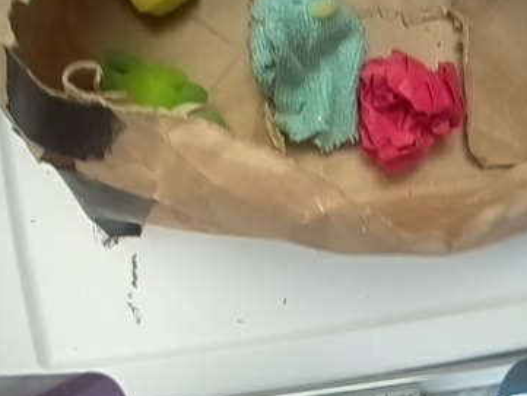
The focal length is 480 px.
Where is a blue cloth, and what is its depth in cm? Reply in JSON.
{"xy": [305, 59], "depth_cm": 21.8}
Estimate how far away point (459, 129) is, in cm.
25.2
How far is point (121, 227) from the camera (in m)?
0.26
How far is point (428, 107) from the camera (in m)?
0.21
